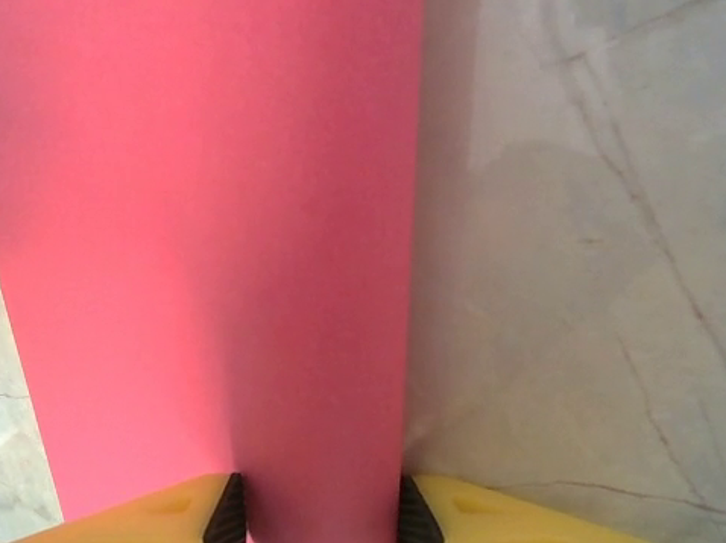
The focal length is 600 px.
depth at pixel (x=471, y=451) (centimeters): 8.5
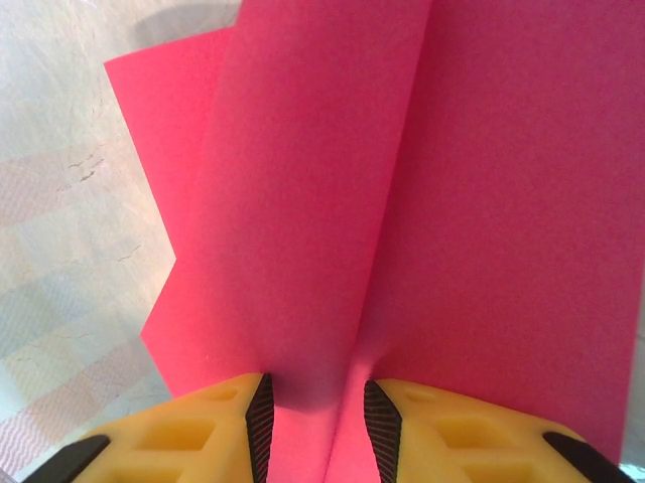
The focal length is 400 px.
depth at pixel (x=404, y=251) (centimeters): 7.0
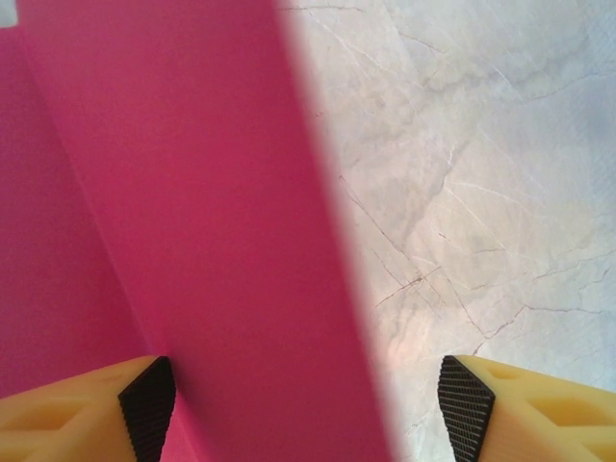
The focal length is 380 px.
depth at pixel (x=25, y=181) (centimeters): 9.2
